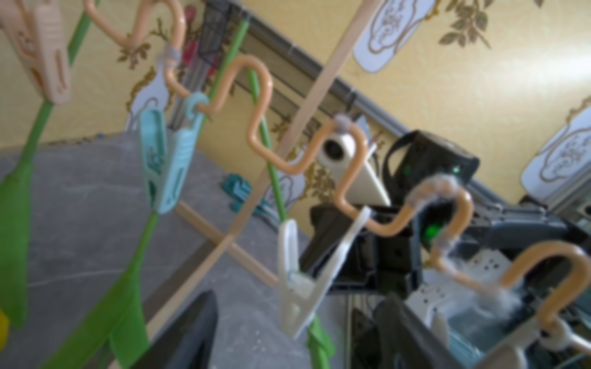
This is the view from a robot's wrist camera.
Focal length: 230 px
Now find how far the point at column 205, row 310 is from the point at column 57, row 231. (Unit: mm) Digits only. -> 426
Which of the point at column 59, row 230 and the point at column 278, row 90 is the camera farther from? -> point at column 278, row 90
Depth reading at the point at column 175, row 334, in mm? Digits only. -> 71
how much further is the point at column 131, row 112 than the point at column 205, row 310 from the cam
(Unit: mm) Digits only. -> 531
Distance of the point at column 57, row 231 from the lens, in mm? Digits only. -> 354
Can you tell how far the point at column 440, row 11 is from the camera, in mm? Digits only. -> 564
